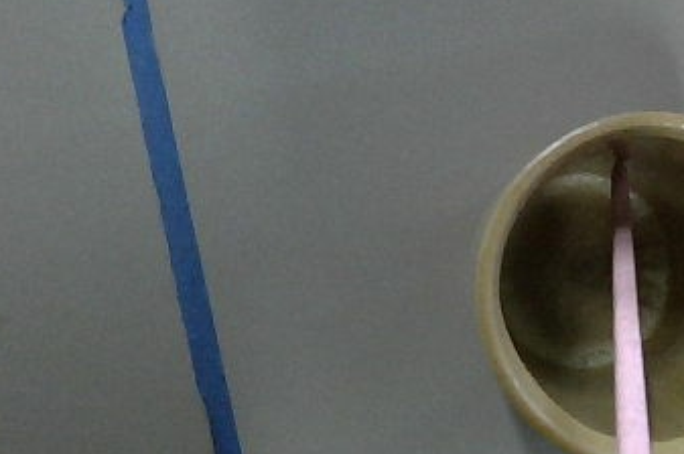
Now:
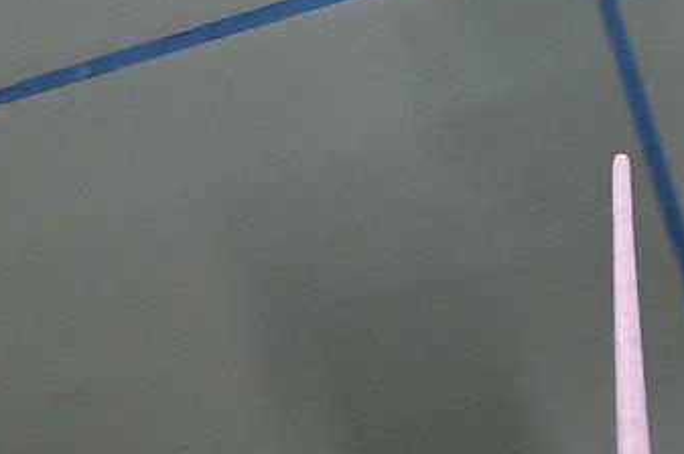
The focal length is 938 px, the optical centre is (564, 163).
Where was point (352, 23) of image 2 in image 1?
out of view
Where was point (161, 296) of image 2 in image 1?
out of view
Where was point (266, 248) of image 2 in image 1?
out of view
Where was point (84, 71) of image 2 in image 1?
out of view
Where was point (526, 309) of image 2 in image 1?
out of view
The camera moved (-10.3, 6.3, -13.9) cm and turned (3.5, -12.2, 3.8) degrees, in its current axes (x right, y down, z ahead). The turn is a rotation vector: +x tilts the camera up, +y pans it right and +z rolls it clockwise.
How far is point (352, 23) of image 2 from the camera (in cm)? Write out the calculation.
Match in image 1: out of view, so can't triangulate
Depth by eye ≈ 50.2 cm
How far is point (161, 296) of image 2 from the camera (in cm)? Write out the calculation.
Match in image 1: out of view, so can't triangulate
Depth by eye ≈ 49.6 cm
